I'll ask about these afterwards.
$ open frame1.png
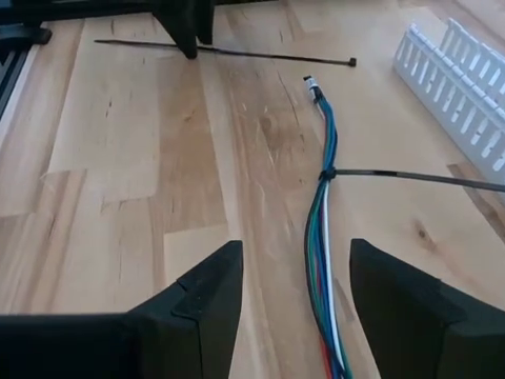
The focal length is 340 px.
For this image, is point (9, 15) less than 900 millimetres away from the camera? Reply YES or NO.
YES
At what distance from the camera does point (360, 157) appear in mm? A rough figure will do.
About 273 millimetres
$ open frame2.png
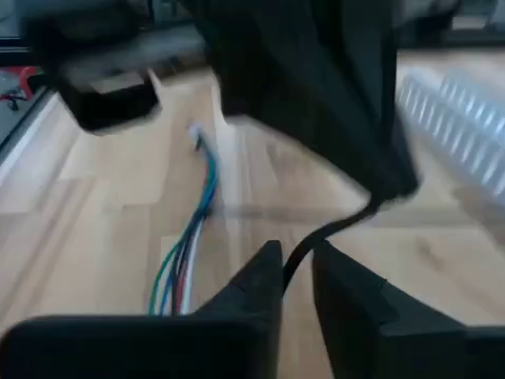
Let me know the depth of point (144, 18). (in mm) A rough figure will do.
About 122 millimetres
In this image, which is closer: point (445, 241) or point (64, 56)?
Point (64, 56)
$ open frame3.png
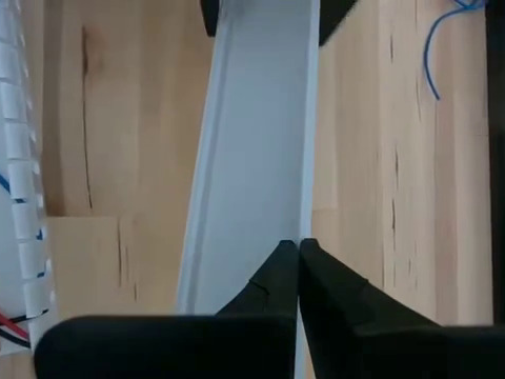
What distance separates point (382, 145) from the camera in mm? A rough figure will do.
About 257 millimetres
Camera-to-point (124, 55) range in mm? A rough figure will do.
About 184 millimetres
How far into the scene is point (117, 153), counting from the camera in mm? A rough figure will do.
About 180 millimetres
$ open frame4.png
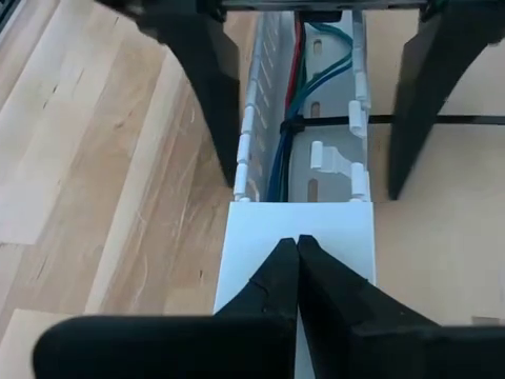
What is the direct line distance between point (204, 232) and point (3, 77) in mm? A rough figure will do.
About 219 millimetres
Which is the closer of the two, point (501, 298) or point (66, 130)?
Point (501, 298)
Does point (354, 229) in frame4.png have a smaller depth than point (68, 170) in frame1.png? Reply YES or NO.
YES
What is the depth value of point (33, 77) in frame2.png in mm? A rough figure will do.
About 434 millimetres
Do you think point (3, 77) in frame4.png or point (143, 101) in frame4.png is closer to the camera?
Point (143, 101) in frame4.png
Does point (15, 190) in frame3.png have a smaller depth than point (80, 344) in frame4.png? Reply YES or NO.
NO
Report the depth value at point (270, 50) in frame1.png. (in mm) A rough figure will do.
About 378 millimetres
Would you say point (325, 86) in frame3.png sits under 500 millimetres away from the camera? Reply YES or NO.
YES
